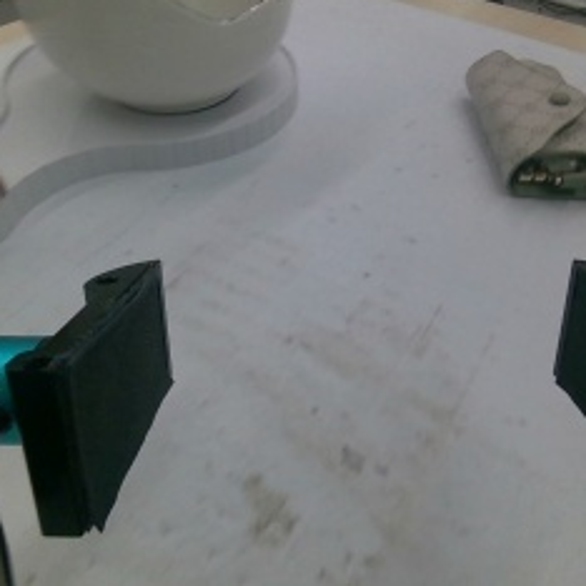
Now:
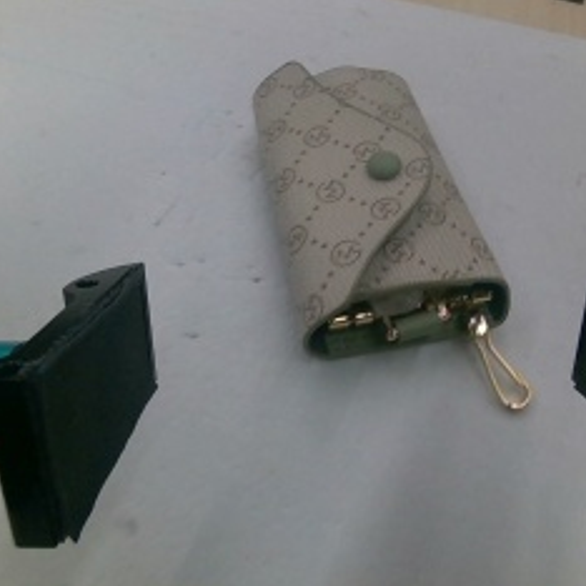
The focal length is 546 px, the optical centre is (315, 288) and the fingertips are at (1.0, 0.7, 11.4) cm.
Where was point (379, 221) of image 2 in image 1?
[557, 120]
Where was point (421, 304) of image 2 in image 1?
[576, 168]
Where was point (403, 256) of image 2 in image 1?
[569, 139]
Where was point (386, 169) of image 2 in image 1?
[561, 99]
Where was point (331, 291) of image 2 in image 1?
[531, 146]
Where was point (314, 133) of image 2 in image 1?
[514, 84]
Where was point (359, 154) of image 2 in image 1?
[544, 93]
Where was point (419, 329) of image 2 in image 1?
[573, 180]
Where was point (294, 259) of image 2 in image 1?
[505, 136]
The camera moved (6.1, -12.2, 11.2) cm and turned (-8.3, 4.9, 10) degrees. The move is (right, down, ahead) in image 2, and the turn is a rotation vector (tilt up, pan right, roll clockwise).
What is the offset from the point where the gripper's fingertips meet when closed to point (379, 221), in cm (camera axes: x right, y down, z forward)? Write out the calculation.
In image 1: (557, 120)
Lens distortion: small
Without the rotation = (557, 120) rotated by (8.3, -4.9, -10) degrees = (476, -2)
Shift in y = -2 - 221 = -223 px
Pixels from centre = -2 - 288 = -290 px
Depth = (focal length × move down - pixels from centre × move ahead) / shift = (546 × (-12.2) - (-290) × 11.2) / (-223) = (-6661.2 - (-3248)) / (-223) = -3413.2 / (-223) = 15.3 cm
Right of the camera = (x - centre x) × depth / focal length = (379 - 315) × 15.3 / 546 = 1.8 cm
Down from the camera = (y - centre y) × depth / focal length = (221 - 288) × 15.3 / 546 = -1.9 cm
Offset = (right, down, depth) - fingertips = (1.8, -1.9, 15.3) - (1.0, 0.7, 11.4) = (0.8, -2.6, 3.9) cm
Would closing now pinch that exact spot? no
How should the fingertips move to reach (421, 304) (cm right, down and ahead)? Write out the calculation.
In image 1: (576, 168)
Lens distortion: small
Without the rotation = (576, 168) rotated by (8.3, -4.9, -10) degrees = (500, 47)
Shift in y = 47 - 304 = -257 px
Pixels from centre = 47 - 288 = -241 px
Depth = (focal length × move down - pixels from centre × move ahead) / shift = (546 × (-12.2) - (-241) × 11.2) / (-257) = (-6661.2 - (-2699.2)) / (-257) = -3962 / (-257) = 15.4 cm
Right of the camera = (x - centre x) × depth / focal length = (421 - 315) × 15.4 / 546 = 3.0 cm
Down from the camera = (y - centre y) × depth / focal length = (304 - 288) × 15.4 / 546 = 0.5 cm
Offset = (right, down, depth) - fingertips = (3.0, 0.5, 15.4) - (1.0, 0.7, 11.4) = (2.0, -0.2, 4.0) cm
Would closing now pinch that exact spot? no
